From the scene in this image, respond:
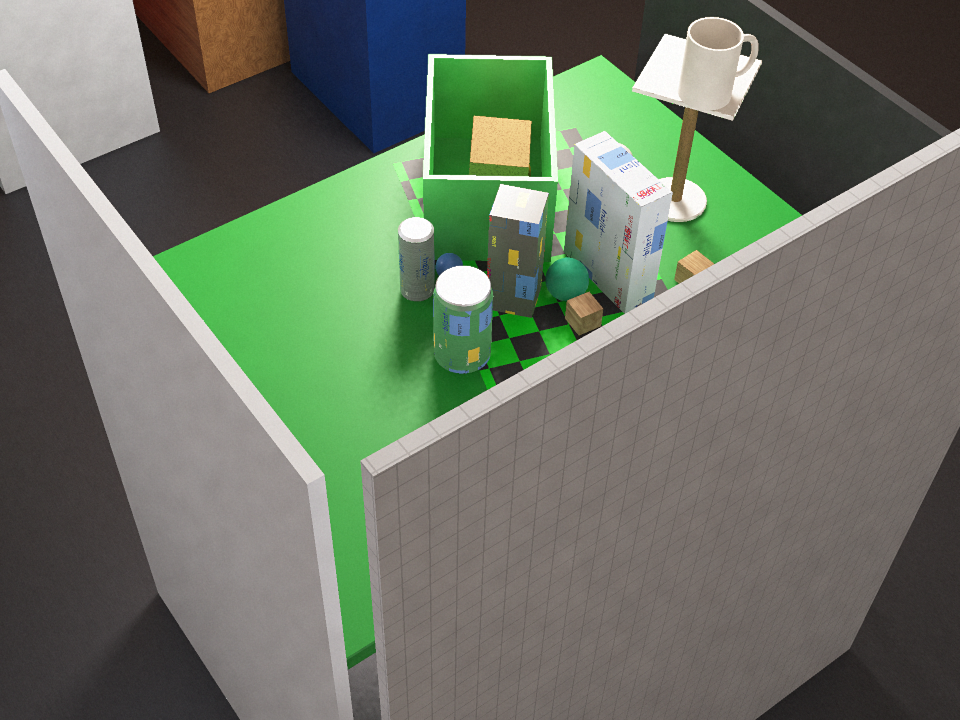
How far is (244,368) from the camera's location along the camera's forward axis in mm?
1920

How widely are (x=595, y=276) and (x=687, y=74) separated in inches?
13.27

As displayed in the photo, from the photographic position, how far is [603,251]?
6.492 ft

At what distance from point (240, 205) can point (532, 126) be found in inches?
55.51

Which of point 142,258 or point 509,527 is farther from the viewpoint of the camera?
point 142,258

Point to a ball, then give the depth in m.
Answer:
(567, 279), 1.971 m

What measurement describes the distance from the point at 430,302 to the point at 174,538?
0.601m

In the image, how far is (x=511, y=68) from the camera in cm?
214.6

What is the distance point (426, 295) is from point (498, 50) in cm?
207.6

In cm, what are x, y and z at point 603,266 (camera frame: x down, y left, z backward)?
(-14.2, -18.8, -199.8)

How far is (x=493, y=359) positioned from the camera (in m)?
1.941

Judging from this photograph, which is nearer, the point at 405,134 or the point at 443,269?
the point at 443,269

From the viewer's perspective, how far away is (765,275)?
4.289 ft

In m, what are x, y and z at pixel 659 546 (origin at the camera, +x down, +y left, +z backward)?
(0.230, -0.221, -1.618)

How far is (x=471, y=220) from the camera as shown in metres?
2.006

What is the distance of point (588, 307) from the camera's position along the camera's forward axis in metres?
1.959

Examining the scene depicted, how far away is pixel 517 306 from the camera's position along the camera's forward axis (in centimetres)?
198.4

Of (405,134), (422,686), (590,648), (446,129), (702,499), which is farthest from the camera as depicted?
(405,134)
